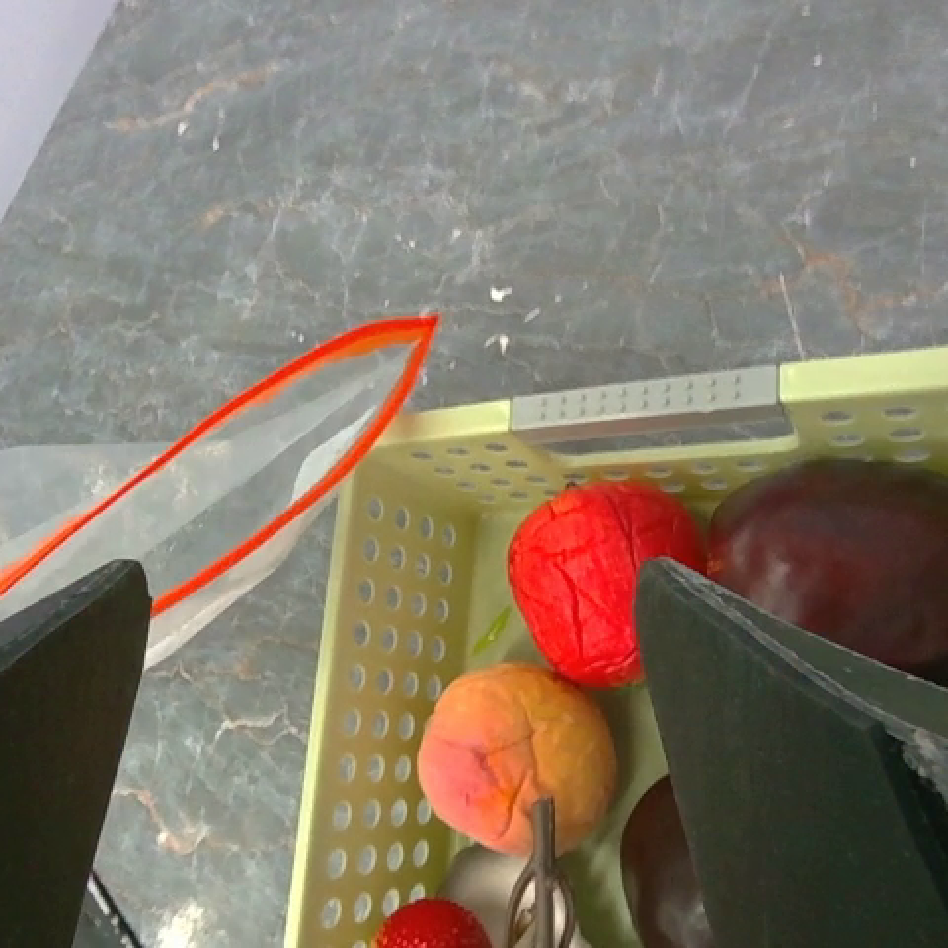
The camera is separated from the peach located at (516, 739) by 0.261 metres.
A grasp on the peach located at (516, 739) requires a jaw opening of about 0.062 metres.
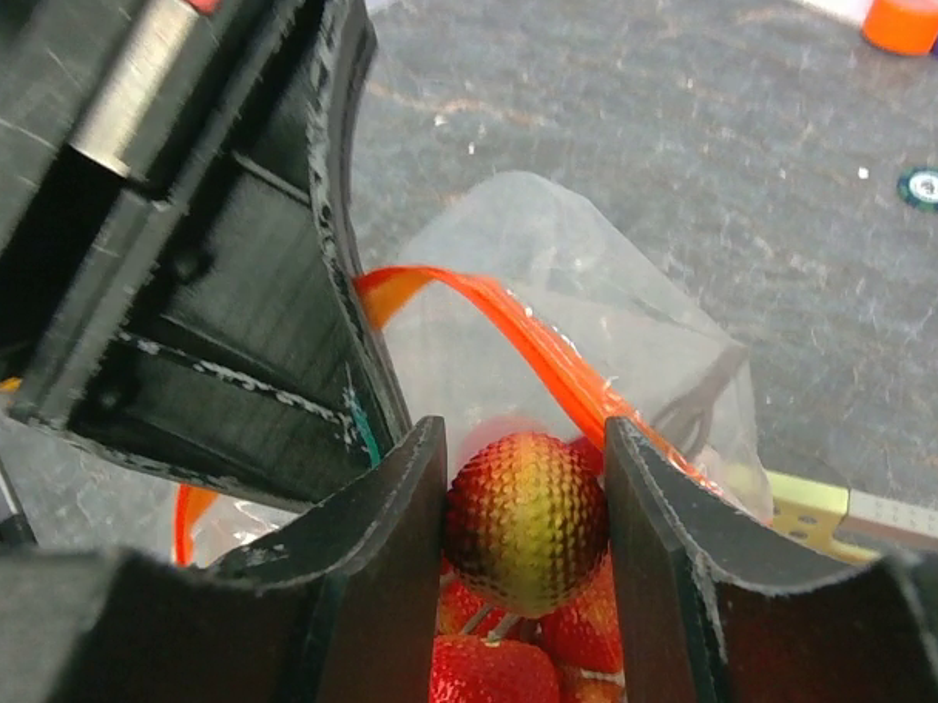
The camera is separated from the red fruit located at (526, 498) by 0.127 metres.
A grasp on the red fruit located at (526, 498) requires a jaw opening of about 0.033 metres.
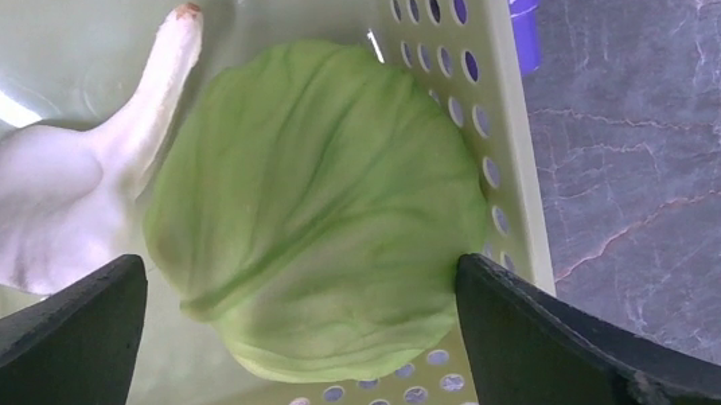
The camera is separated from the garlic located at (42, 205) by 0.182 metres.
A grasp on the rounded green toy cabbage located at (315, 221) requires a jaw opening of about 0.091 metres.
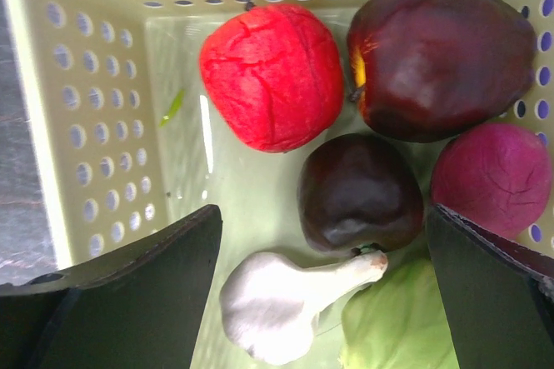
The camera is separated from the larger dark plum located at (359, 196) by 0.161 metres.
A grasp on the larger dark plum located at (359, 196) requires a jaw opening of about 0.057 metres.
